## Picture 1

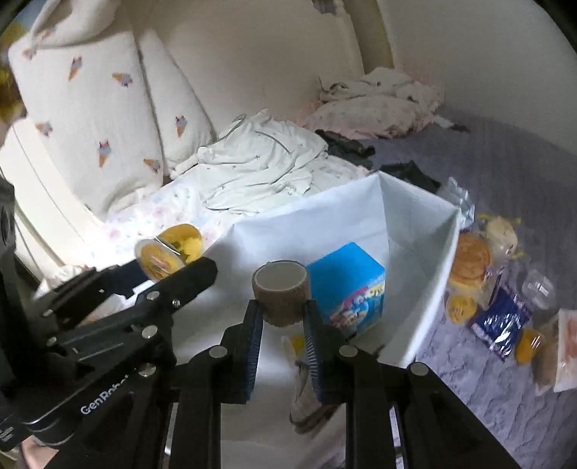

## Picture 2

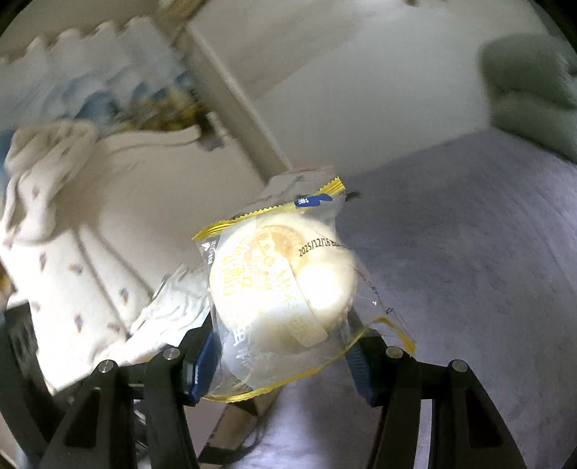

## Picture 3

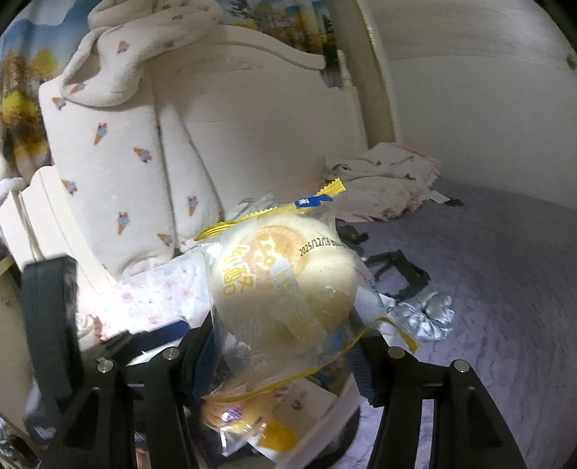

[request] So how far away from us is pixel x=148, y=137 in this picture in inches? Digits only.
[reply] 16.0
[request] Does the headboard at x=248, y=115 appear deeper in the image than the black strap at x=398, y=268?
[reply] Yes.
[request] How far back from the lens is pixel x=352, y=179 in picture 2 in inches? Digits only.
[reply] 43.6
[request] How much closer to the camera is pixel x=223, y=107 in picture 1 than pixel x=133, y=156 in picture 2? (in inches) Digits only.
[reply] 7.9
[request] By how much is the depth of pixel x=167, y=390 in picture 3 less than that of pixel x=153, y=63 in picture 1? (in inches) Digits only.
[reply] 11.0
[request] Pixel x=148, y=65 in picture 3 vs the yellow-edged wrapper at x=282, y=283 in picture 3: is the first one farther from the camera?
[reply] Yes.
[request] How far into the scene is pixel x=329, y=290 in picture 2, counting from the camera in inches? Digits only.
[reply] 3.1
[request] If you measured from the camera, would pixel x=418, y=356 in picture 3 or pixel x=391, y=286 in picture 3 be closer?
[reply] pixel x=418, y=356 in picture 3
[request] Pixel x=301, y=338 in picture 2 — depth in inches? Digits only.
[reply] 3.0
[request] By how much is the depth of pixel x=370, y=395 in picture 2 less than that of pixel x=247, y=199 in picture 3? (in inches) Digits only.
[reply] 22.1
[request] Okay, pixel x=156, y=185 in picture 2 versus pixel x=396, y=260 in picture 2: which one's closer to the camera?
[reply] pixel x=396, y=260 in picture 2
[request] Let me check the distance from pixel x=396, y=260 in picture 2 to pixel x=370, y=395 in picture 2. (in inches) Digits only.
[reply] 17.4
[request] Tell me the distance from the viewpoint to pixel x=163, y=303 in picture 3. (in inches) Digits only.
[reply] 16.5
